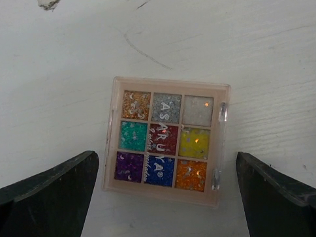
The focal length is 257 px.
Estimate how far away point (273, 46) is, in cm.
15.1
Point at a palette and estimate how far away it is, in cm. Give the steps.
Location: (164, 141)
Edges: (159, 197), (171, 81)
Span in pixels = √((171 - 159)² + (197 - 81)²) = 117 px
Actual span ≈ 7.2 cm
Distance = focal length × actual span / span in pixels = 257 × 7.2 / 117 = 15.8 cm
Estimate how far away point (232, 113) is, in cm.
15.3
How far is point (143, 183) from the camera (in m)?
0.158
